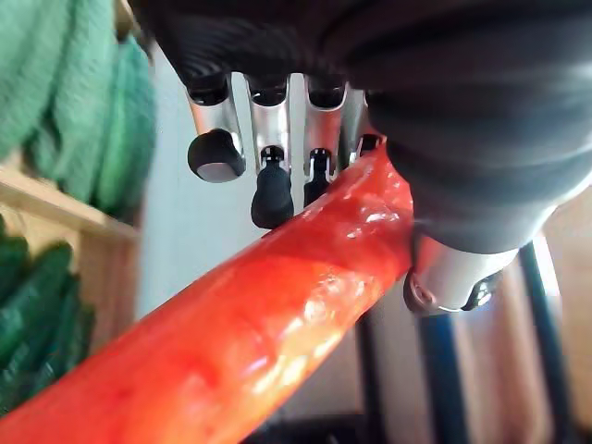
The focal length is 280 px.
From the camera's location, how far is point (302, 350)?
3.36 inches

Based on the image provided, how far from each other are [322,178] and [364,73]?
0.09 meters

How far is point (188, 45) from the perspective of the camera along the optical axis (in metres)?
0.08

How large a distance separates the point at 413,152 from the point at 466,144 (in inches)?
0.49

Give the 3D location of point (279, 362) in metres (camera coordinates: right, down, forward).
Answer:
(-0.007, 0.038, 0.081)

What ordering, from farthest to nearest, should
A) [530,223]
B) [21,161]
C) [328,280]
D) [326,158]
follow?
[21,161] → [326,158] → [328,280] → [530,223]

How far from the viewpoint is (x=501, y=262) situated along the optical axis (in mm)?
80

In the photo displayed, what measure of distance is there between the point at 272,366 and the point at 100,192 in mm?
364

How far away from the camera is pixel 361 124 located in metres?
0.14

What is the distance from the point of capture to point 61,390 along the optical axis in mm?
72

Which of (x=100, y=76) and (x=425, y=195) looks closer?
(x=425, y=195)

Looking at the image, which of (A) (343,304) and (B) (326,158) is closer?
(A) (343,304)

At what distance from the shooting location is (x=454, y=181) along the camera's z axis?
0.06 meters

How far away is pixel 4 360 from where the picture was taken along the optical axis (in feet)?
0.77

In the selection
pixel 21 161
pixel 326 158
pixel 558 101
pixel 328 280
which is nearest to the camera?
pixel 558 101

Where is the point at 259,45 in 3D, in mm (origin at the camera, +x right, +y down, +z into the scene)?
(-11, -46, 71)

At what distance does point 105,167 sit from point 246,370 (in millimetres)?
366

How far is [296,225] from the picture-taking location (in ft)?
0.35

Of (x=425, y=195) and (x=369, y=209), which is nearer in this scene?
(x=425, y=195)

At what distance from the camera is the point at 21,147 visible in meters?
0.26

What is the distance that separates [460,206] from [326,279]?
0.152 feet

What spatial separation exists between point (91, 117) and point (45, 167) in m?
0.07

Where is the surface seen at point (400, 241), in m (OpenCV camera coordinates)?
(0.038, 0.004, 0.110)
